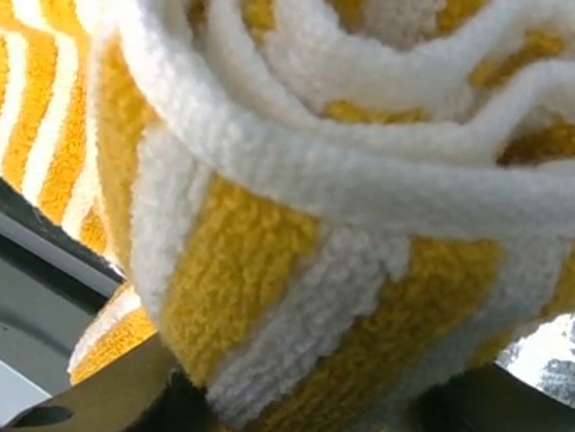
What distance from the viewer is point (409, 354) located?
0.078 m

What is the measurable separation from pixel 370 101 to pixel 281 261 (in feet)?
0.063

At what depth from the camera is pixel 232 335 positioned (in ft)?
0.261

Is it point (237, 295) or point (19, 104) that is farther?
point (19, 104)

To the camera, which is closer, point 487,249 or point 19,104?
point 487,249

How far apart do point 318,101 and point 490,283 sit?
0.027 metres

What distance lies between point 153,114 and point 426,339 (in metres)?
0.039

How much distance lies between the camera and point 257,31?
0.069m

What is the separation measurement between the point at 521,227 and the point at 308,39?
2.9 cm

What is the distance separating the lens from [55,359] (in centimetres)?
37.1

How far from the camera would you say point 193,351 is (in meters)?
0.084

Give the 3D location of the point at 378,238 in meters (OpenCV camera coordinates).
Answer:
(0.009, 0.002, 0.068)

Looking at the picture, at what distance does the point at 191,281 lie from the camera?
77 millimetres

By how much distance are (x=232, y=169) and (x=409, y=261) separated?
0.021 m

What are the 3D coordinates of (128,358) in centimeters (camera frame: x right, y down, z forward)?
(-2.3, 2.0, 9.7)

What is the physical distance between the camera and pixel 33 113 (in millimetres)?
173

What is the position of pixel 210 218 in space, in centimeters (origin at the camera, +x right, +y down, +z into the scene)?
(-0.8, 0.0, 7.1)

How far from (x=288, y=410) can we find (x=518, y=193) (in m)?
0.040

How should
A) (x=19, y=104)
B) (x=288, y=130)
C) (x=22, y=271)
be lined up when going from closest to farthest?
1. (x=288, y=130)
2. (x=19, y=104)
3. (x=22, y=271)

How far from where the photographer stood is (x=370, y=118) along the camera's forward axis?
0.070m

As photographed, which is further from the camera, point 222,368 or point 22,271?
point 22,271

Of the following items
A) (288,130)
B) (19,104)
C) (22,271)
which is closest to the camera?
(288,130)

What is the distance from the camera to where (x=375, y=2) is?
74 mm
